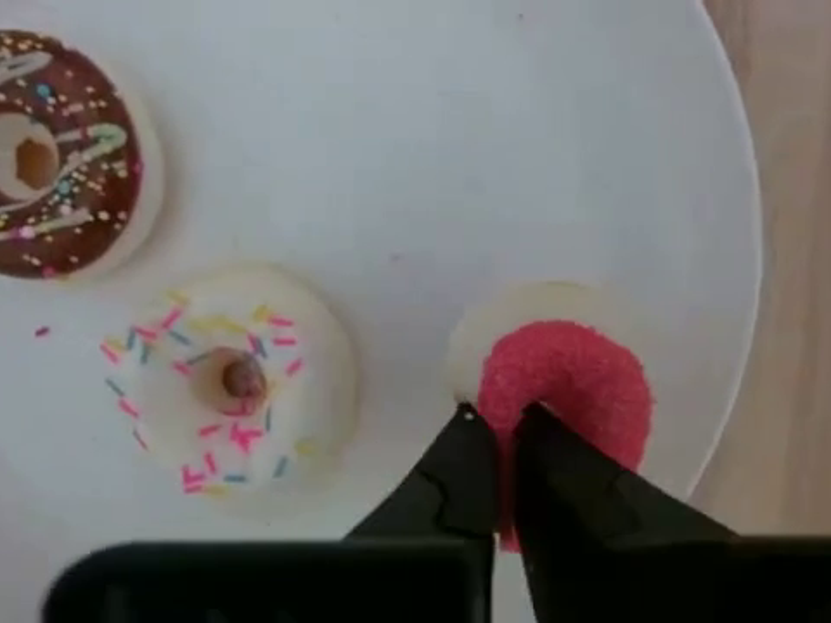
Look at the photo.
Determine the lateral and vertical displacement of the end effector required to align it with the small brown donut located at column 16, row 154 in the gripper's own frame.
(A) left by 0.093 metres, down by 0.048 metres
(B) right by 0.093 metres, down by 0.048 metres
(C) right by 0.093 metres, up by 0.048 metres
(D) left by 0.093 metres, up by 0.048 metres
(D)
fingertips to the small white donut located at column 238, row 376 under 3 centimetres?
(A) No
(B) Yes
(A)
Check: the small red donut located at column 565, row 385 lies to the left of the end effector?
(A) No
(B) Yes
(A)
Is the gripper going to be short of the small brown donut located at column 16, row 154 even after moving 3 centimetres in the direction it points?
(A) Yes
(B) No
(B)
